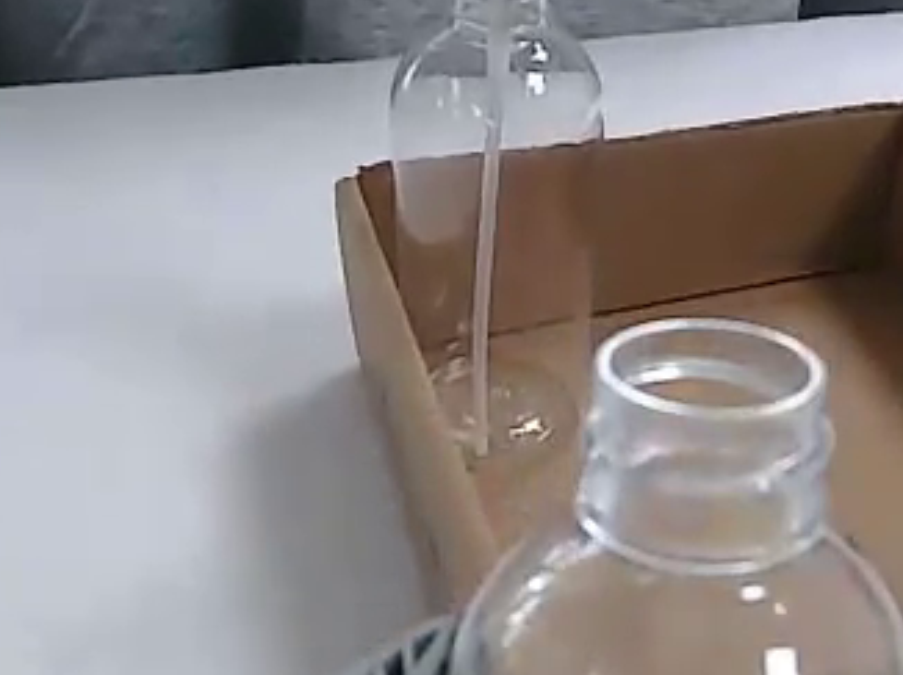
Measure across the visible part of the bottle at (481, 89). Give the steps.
Real span ~ 4.1 cm
Endpoints: (391, 89), (599, 89)
Span in the image = 599 - 391 = 208 px
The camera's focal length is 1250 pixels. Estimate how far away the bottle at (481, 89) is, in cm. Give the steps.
Depth = focal length * real span / span in the image = 1250 * 4.1 / 208 = 24.6 cm
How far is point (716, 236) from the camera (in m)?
0.34
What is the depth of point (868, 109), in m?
0.34
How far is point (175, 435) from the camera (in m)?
0.30
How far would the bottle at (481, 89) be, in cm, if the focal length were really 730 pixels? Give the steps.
Depth = focal length * real span / span in the image = 730 * 4.1 / 208 = 14.4 cm
